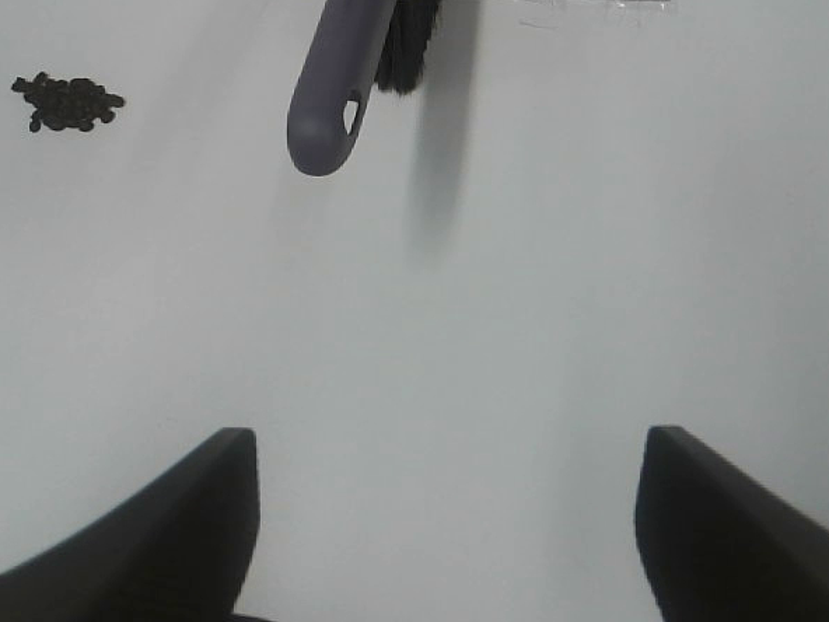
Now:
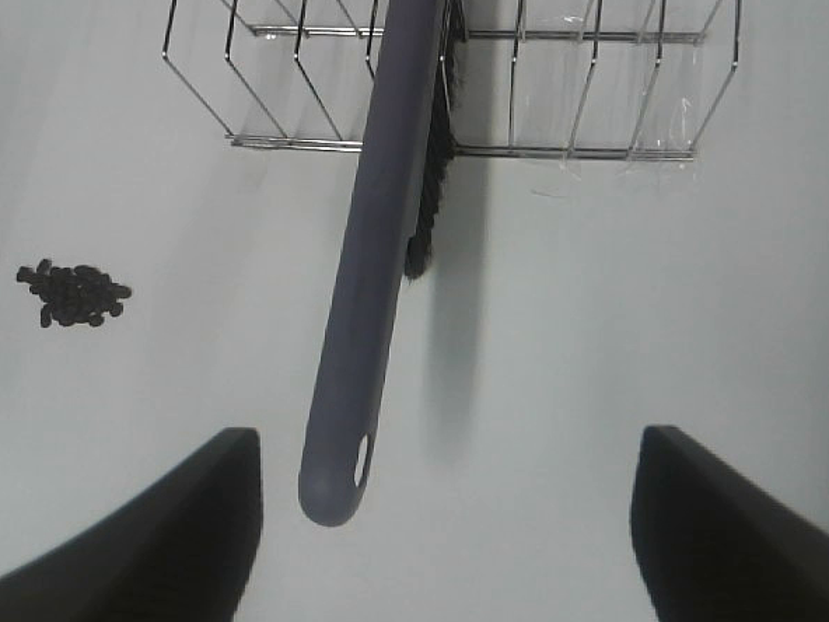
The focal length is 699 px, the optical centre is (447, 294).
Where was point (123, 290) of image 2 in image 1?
[117, 100]
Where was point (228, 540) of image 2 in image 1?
on the gripper
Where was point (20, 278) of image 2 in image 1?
[15, 87]
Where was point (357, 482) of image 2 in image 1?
[347, 130]
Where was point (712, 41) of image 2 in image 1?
out of view
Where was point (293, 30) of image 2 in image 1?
out of view
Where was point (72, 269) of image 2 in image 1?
[67, 82]
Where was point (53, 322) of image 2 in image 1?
[43, 127]
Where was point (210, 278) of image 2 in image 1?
[204, 91]
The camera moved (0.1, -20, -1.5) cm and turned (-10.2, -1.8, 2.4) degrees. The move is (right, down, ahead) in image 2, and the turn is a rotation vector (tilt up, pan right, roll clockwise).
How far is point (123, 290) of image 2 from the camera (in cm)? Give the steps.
Same point in image 1: (117, 100)
Lens distortion: small
Corrected for the turn = (117, 100) rotated by (10.2, 1.8, -2.4) degrees = (112, -24)
Shift in y = -24 - 290 = -314 px
Pixels from centre = -24 - 294 = -318 px
Depth = (focal length * move down - pixels from centre * move ahead) / shift = (699 * (-20) - (-318) * (-1.5)) / (-314) = (-13980 - 477) / (-314) = -14457 / (-314) = 46.0 cm
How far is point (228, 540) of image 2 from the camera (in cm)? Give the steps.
Same point in image 1: it moves with the camera, so can't triangulate
Depth: about 10.2 cm
